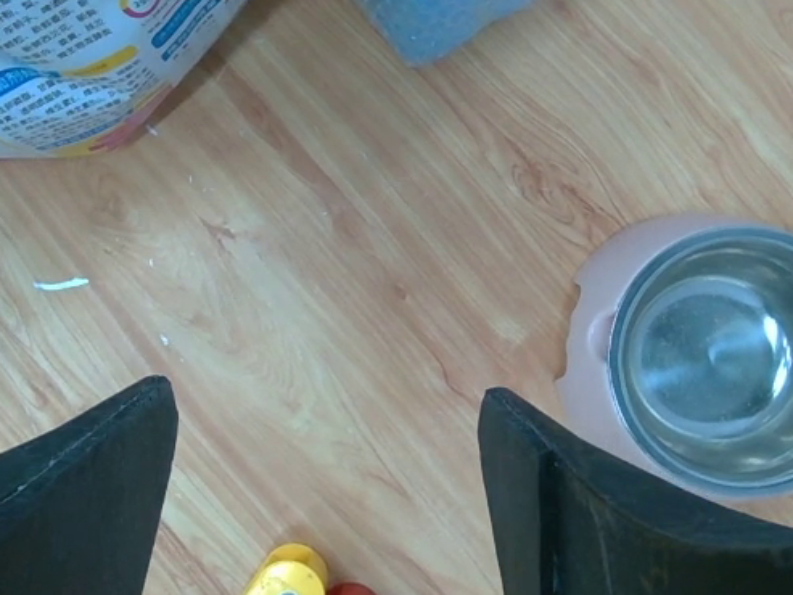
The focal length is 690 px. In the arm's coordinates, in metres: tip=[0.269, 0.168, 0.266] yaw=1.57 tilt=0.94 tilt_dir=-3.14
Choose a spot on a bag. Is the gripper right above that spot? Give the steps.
Bag: at (10, 42)
Where the gripper would land: (353, 373)
Offset right in the picture ≈ -0.120 m
Offset up in the picture ≈ 0.125 m
Picture right, in the arm's axes = (cos(yaw), sin(yaw)) = (cos(1.57), sin(1.57)) = (0.001, 1.000)
Picture up, in the arm's axes = (-sin(yaw), cos(yaw)) = (-1.000, 0.001)
Move = offset right * picture right + offset up * picture up = -0.120 * (0.001, 1.000) + 0.125 * (-1.000, 0.001) = (-0.125, -0.120) m
Goal = tip + move = (0.269, 0.168) + (-0.125, -0.120) = (0.144, 0.048) m
Distance to move = sqrt((-0.125)^2 + (-0.120)^2) = 0.173 m
Lined up (within 0.02 m)? 0.173 >= 0.02, so no
